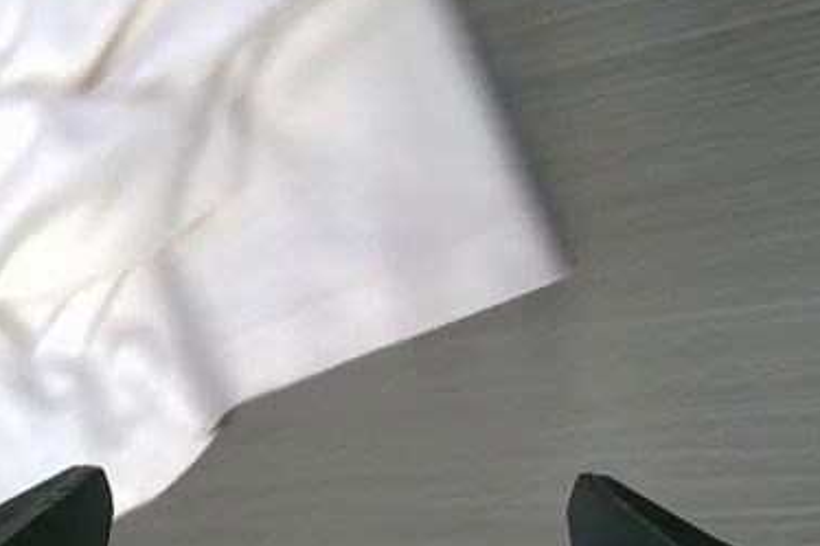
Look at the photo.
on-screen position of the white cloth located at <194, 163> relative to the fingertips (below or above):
above
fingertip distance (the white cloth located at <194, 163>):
187 mm
